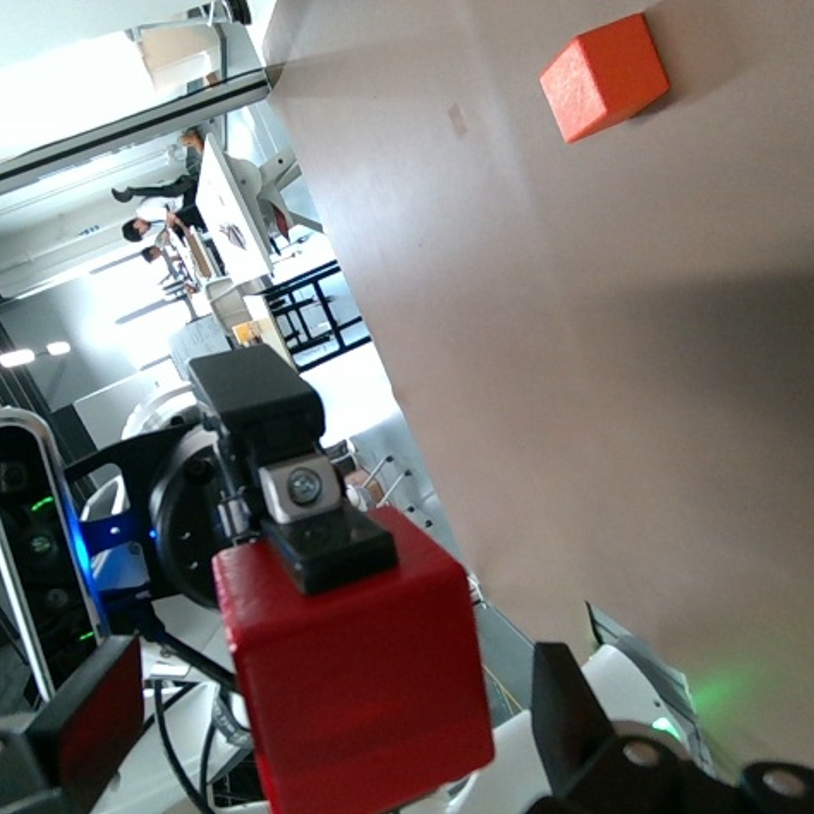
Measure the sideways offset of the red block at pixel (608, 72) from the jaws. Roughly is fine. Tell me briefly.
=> Maybe 14 cm right.
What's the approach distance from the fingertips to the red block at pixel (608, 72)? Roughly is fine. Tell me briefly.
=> Around 26 cm to go.
